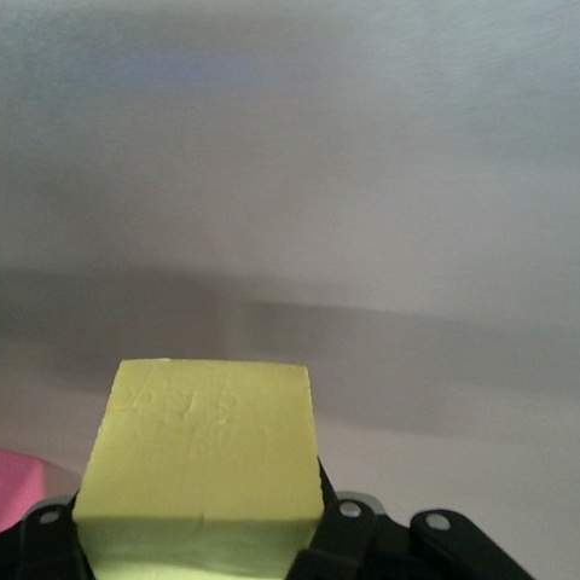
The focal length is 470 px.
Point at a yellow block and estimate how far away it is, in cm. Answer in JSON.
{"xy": [201, 488], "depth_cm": 11.1}
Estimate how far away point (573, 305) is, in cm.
19.6
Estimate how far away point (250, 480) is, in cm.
11.4
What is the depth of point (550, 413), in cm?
22.4
